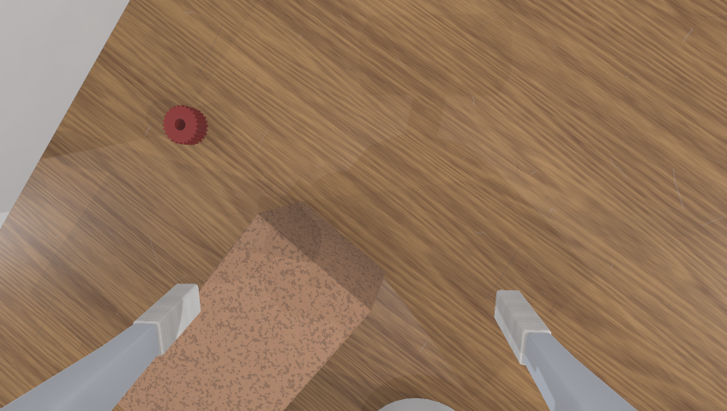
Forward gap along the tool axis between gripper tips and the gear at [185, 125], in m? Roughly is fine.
0.09 meters
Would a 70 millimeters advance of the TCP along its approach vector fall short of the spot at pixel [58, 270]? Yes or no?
yes
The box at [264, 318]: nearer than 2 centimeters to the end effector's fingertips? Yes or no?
no
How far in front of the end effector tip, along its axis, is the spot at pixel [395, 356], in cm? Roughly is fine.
6 centimeters
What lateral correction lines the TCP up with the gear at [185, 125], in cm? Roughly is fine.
9 centimeters to the left
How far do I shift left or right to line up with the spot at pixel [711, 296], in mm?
168 millimeters to the right
